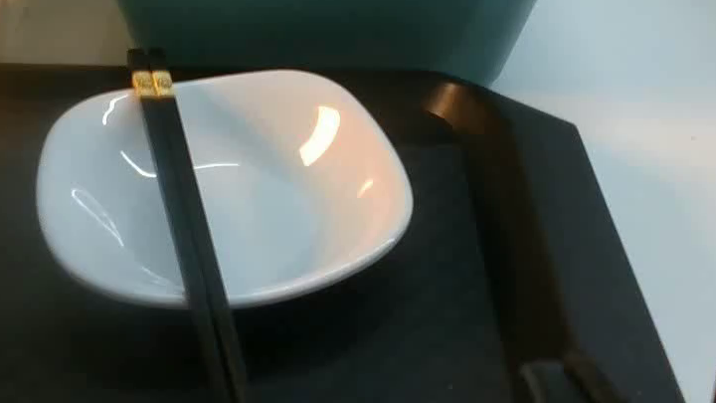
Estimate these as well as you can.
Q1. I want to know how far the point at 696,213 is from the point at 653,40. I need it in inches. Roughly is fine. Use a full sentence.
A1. The distance of the point at 696,213 from the point at 653,40 is about 5 inches.

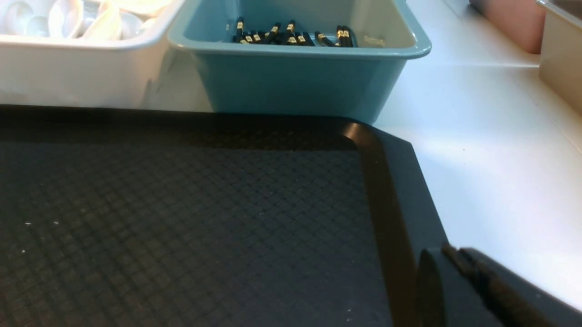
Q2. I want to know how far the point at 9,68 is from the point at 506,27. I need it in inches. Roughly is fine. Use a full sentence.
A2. The distance of the point at 9,68 from the point at 506,27 is about 25 inches.

